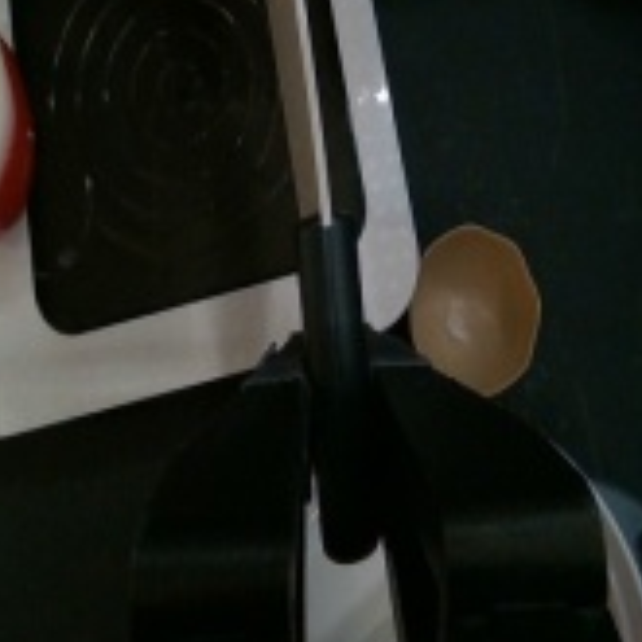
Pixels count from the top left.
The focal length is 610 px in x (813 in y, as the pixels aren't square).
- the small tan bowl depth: 20.4 cm
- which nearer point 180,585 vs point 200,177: point 180,585
